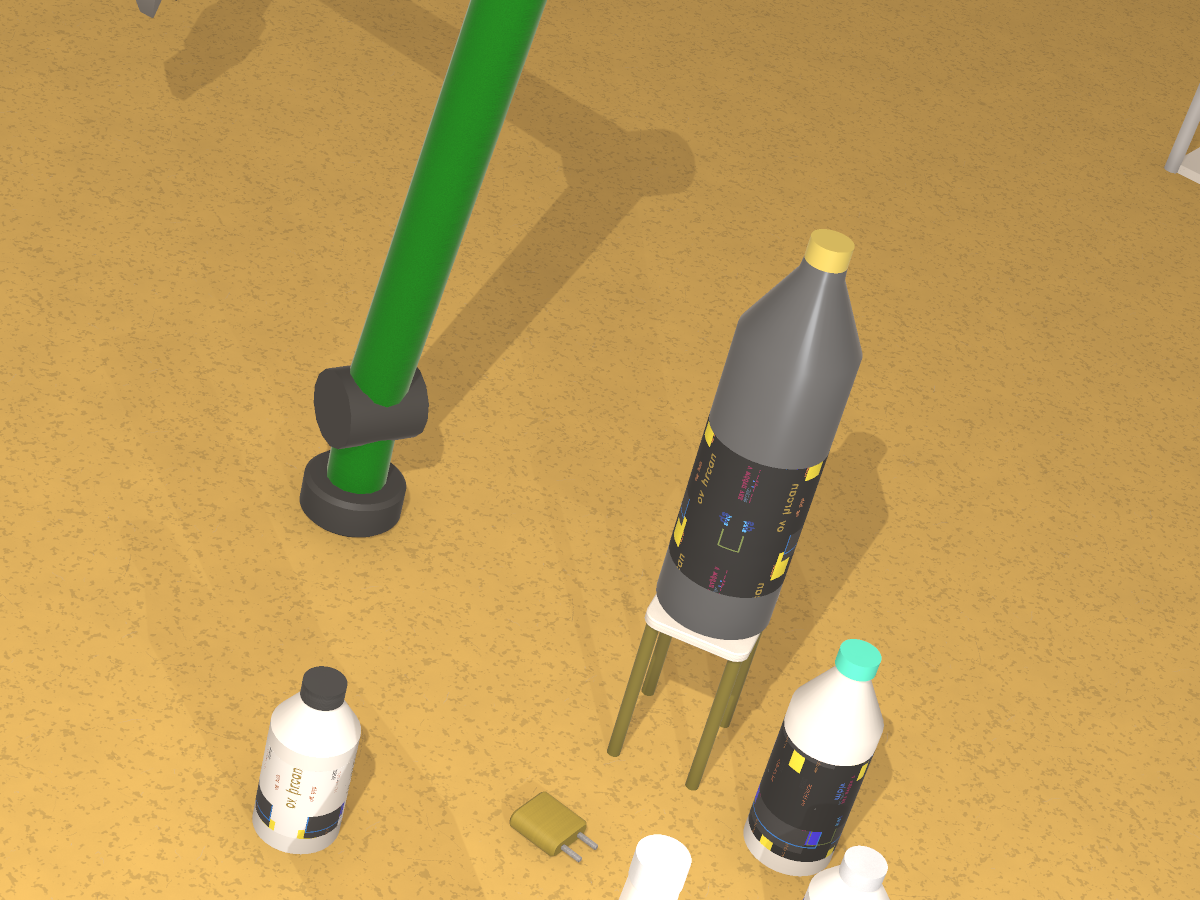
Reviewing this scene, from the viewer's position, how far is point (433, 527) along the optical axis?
1.817 m

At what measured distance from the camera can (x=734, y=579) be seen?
1520mm

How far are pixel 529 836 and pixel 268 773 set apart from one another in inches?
7.86

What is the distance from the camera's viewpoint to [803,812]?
153.7 cm

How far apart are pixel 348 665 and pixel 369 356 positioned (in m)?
0.244

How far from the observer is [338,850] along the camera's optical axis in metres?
1.490

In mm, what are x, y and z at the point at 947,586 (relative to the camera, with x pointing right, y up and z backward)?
(311, -122, -1918)

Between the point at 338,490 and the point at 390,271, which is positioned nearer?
the point at 390,271

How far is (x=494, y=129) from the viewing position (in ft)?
5.069

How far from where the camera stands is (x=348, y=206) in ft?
7.326

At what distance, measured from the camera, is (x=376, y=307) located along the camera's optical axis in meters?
1.666

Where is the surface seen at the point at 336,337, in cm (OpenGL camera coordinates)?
(-24.9, 10.6, -202.3)

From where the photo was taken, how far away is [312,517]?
5.833 feet

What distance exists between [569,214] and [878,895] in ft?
3.539

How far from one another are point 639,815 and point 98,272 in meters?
0.795

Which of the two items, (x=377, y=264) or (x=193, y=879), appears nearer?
(x=193, y=879)

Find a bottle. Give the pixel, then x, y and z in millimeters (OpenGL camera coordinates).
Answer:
(307, 765), at (-195, -211, -1432)

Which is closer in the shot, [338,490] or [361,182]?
[338,490]
